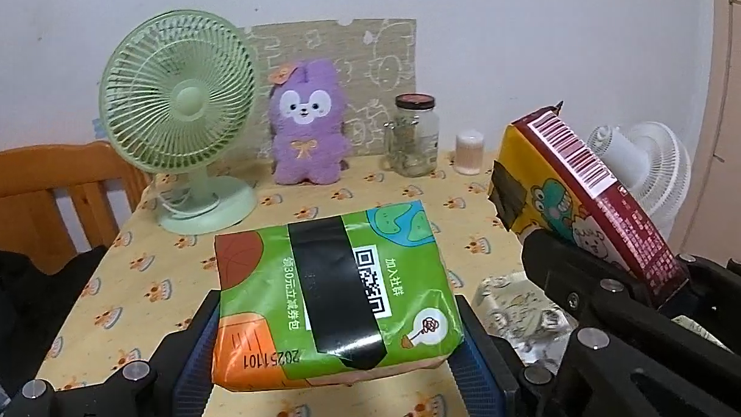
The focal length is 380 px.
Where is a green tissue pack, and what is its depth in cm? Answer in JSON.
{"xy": [336, 292], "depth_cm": 10.5}
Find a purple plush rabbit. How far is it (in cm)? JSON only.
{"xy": [308, 124], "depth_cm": 63.8}
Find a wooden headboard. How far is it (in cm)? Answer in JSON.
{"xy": [24, 193], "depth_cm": 70.2}
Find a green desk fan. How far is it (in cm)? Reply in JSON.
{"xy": [181, 114], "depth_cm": 42.5}
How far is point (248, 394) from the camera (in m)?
0.30
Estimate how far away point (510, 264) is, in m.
0.44
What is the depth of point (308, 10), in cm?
64.0
